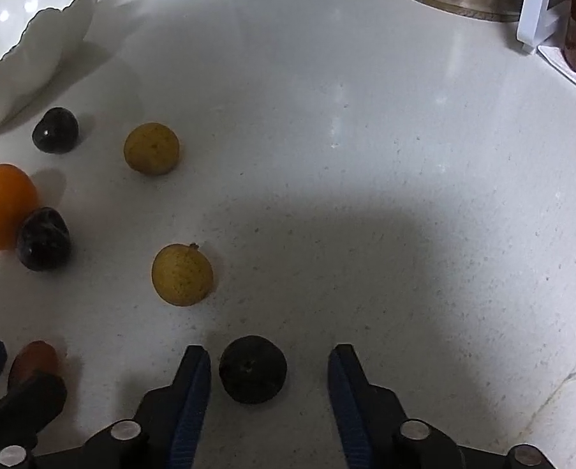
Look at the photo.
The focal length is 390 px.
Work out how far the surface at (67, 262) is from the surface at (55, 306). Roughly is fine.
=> approximately 22 millimetres
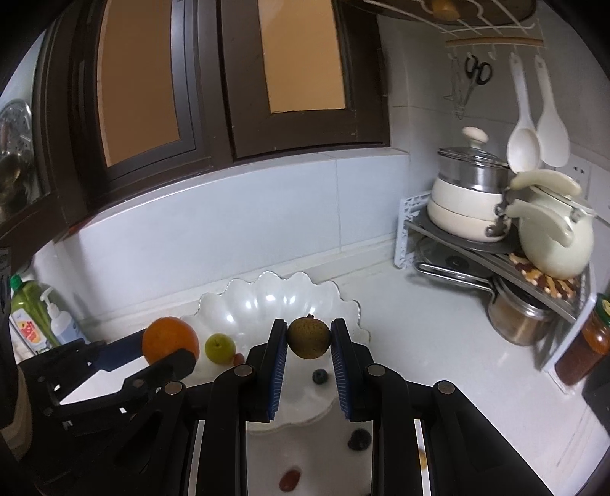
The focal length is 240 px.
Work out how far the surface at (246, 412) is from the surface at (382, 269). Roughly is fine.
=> approximately 488 millimetres
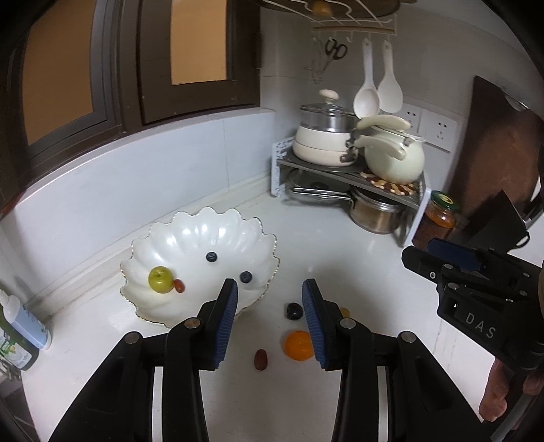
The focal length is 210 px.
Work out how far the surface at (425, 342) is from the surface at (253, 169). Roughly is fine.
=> approximately 591 millimetres
